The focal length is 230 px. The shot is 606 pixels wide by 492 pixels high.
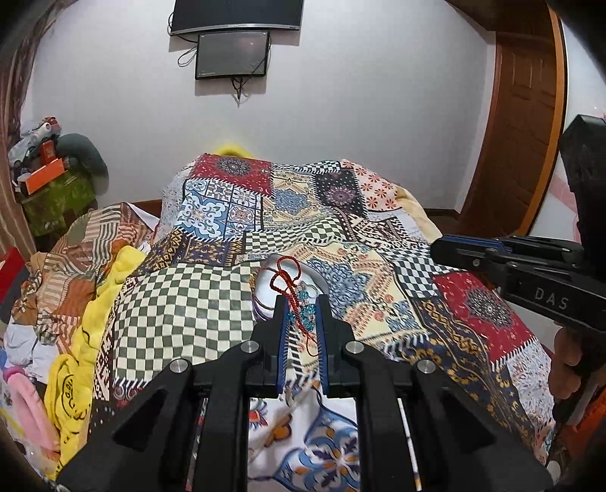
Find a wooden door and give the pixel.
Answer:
(523,125)

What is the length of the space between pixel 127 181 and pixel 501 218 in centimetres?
284.1

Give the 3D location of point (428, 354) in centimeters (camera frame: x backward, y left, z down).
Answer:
(-21.9, -14.5, 12.8)

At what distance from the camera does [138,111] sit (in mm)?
974

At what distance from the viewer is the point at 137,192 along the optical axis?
50.17 inches

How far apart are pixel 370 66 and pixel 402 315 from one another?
5.024 feet

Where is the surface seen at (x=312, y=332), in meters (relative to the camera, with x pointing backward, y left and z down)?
(-0.280, -0.011, 0.113)

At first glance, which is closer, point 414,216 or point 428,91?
point 414,216

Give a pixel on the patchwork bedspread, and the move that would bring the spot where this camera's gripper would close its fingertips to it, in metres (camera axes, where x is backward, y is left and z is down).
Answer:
(182,295), offset (-0.148, 0.163, 0.035)

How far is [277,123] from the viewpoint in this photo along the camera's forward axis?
127.6 centimetres

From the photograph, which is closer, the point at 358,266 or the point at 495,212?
the point at 358,266

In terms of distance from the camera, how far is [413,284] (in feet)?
1.126

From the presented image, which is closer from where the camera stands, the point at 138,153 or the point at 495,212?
the point at 138,153

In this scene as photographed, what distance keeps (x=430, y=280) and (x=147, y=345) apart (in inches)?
17.69

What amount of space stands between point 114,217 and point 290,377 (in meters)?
0.939

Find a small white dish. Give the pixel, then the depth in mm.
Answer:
(265,293), 290 mm

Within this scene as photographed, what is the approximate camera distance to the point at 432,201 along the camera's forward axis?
75.75 inches

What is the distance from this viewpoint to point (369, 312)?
0.275 m

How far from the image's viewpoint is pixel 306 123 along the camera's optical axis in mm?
1313

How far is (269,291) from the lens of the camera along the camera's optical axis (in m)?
0.296
